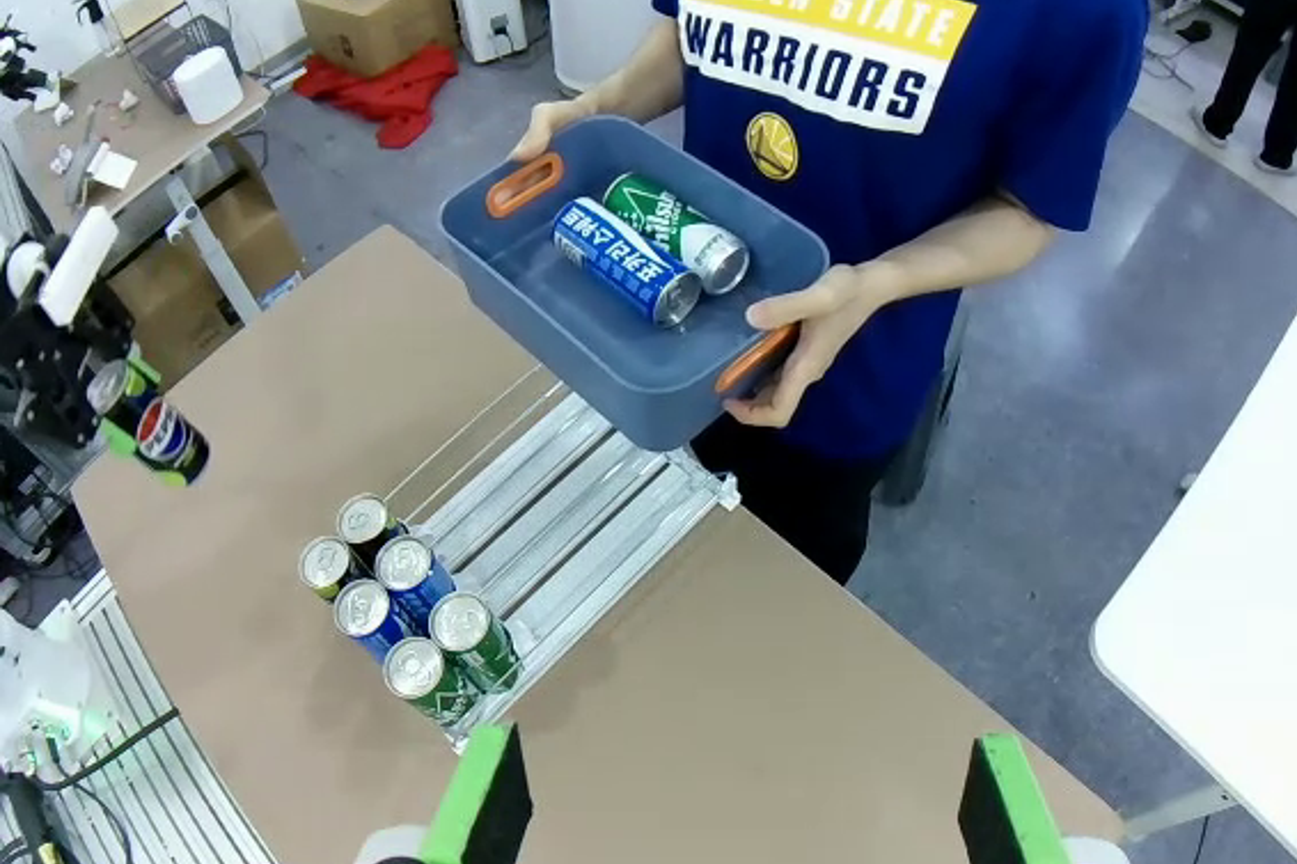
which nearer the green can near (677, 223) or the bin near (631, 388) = bin
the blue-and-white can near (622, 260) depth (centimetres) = 62.0
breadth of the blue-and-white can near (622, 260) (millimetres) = 49
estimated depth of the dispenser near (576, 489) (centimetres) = 85.7
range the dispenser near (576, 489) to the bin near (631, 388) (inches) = 13.6
